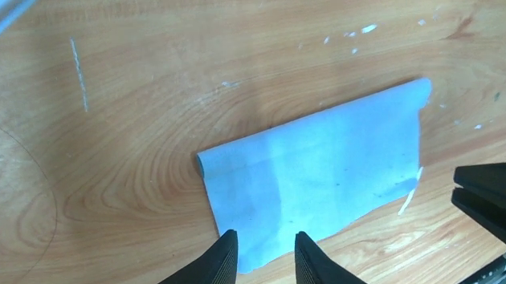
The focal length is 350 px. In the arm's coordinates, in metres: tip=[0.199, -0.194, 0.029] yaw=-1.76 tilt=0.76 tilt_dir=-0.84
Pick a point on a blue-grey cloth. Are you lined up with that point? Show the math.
Blue-grey cloth: at (303, 176)
Spot straight below the gripper: (242, 220)
Error right in the image: about 0.033 m
Error up in the image: about 0.019 m
Image right, in the arm's axes = (cos(yaw), sin(yaw)) = (cos(-1.76), sin(-1.76)) = (-0.188, -0.982)
Image up, in the arm's axes = (-sin(yaw), cos(yaw)) = (0.982, -0.188)
Move = error right * image right + error up * image up = 0.033 * (-0.188, -0.982) + 0.019 * (0.982, -0.188) = (0.012, -0.036) m
Target = tip + move = (0.199, -0.194) + (0.012, -0.036) = (0.211, -0.230) m
Distance to move = sqrt(0.012^2 + (-0.036)^2) = 0.038 m
Lined up (within 0.02 m)? 0.038 >= 0.02, so no
